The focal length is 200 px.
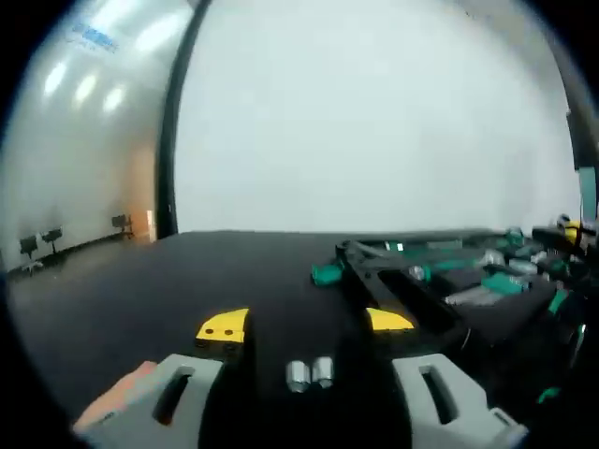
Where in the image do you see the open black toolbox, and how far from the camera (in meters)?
(440, 305), 0.089 meters

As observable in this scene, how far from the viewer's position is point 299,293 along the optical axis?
16.4 cm

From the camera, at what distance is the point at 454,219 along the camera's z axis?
58.8cm

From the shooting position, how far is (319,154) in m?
0.555

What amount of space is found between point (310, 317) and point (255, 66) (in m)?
0.717

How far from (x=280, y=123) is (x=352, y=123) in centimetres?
21.9

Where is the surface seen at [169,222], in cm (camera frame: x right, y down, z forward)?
(-44.8, -0.8, 55.9)

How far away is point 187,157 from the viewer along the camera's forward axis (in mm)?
545

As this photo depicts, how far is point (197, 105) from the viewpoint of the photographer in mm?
513

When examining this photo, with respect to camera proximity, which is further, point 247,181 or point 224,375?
point 247,181

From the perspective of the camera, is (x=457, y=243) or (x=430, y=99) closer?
(x=457, y=243)

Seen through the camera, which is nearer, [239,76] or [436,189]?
[239,76]

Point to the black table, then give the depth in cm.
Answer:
(168, 280), 15.7 cm

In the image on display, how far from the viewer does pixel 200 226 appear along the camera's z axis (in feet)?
1.919

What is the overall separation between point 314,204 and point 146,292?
49.9 centimetres

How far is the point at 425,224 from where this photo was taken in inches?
23.26

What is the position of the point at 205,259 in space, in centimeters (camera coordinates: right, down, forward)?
(-12.7, 4.6, 23.4)

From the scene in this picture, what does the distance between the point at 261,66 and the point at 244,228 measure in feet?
1.797

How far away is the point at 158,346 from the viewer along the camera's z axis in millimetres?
70
